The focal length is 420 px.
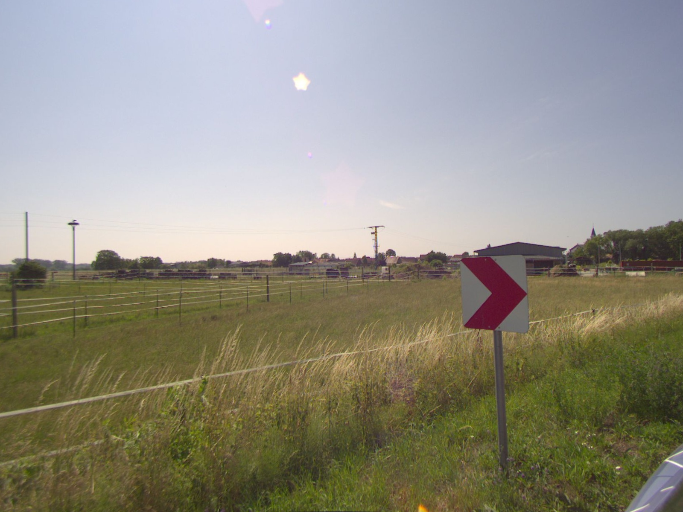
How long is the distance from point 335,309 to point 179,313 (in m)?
9.90

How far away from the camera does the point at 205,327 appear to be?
58.5ft

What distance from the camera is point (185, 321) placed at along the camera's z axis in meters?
22.0

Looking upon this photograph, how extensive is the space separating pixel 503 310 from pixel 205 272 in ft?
217

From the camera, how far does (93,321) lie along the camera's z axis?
2191 cm

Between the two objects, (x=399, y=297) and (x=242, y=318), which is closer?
(x=242, y=318)

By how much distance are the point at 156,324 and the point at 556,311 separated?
759 inches

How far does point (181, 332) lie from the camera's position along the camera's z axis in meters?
18.7

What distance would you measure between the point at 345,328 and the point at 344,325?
0.73ft

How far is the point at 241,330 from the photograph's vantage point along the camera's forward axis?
59.7 feet

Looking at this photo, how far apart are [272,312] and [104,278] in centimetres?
6771

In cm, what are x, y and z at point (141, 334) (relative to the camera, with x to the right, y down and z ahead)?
(-800, 304, 1695)

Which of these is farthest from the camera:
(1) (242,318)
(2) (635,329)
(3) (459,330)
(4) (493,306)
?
(4) (493,306)

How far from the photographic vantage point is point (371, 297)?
32.3 meters

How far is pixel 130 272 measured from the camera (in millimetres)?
78847

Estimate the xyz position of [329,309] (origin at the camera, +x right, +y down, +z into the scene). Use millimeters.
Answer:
(-699, 3037, 25260)

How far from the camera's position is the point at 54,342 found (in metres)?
15.1

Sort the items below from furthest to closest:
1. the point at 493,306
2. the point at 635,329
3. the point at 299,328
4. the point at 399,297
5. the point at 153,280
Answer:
the point at 153,280 → the point at 399,297 → the point at 493,306 → the point at 299,328 → the point at 635,329

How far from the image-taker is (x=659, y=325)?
9.43 meters

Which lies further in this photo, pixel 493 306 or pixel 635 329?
pixel 493 306

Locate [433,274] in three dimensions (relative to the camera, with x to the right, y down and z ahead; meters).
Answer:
(15.20, 2.99, 70.03)

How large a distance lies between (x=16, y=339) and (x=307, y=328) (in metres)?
11.8
